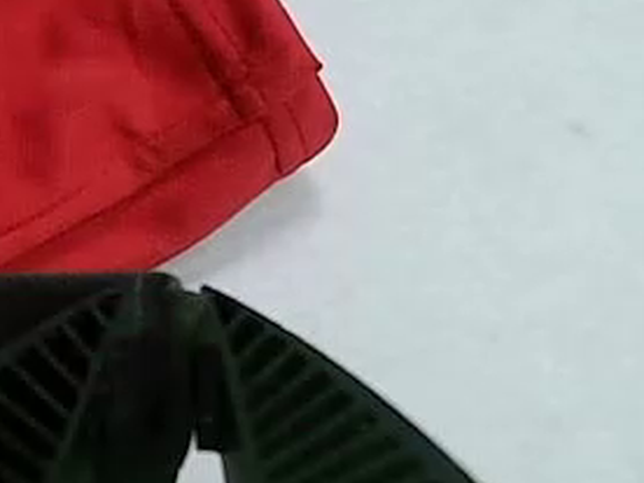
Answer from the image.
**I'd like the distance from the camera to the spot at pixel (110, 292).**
13.1 centimeters

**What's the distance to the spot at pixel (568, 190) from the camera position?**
26.2 centimeters

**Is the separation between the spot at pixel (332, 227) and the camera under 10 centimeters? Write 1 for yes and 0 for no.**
0

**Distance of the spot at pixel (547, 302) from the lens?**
24.8 centimeters

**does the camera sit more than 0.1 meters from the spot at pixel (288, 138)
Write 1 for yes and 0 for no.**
1

